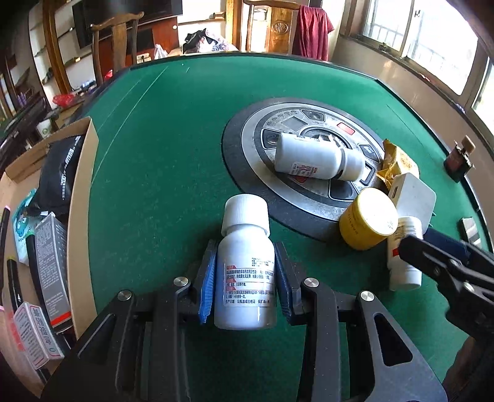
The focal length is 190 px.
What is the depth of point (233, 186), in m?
0.160
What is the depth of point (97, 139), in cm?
18.3
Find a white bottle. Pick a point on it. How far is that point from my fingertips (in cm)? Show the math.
Where the fingertips would meet: at (244, 251), depth ≈ 13.1 cm
White bottle: at (246, 292), depth ≈ 8.4 cm
Ahead = object depth − fingertip depth = 8.4 − 13.1 = -4.7 cm
Right of the fingertips ≈ 0.1 cm
Down from the fingertips ≈ 0.8 cm
Distance = √(ahead² + right² + down²) = √((-4.7)² + 0.1² + 0.8²) = 4.8 cm
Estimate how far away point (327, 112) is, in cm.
24.0
